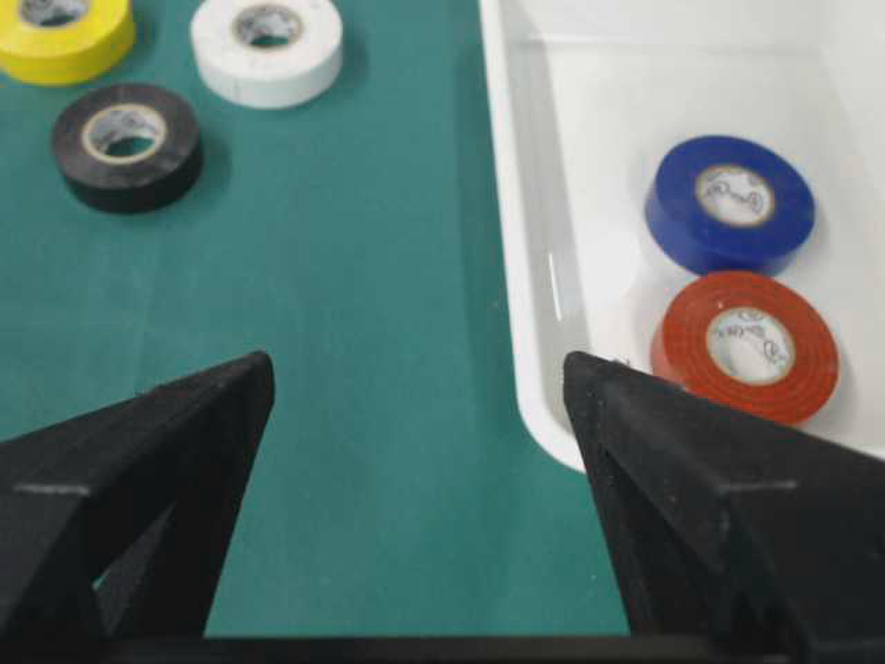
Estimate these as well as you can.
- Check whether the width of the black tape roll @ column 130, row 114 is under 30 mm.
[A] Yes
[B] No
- B
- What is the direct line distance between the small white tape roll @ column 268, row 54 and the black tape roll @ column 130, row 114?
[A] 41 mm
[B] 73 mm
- B
